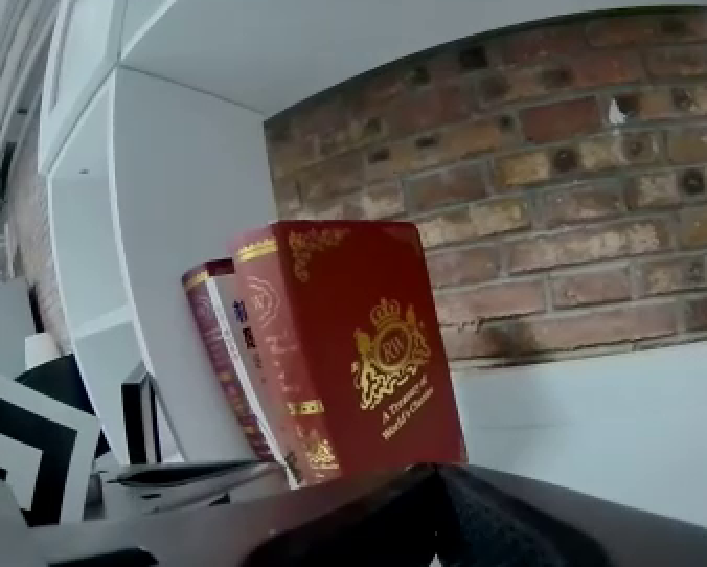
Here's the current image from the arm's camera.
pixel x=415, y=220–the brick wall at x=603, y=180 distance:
11 in
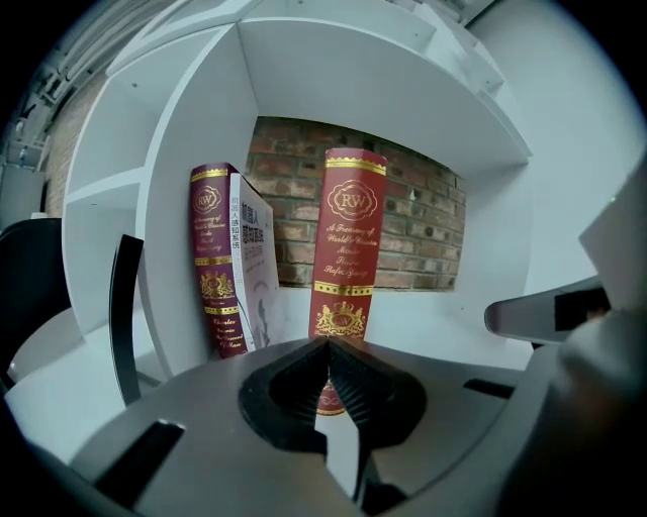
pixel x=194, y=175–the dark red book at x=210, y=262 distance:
4 in
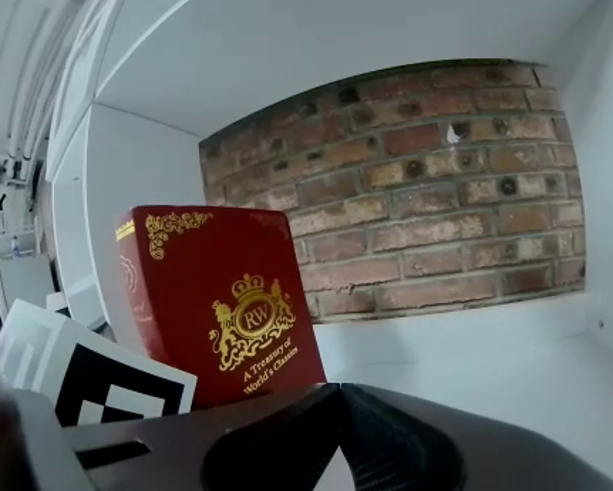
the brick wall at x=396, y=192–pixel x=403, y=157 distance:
3 in
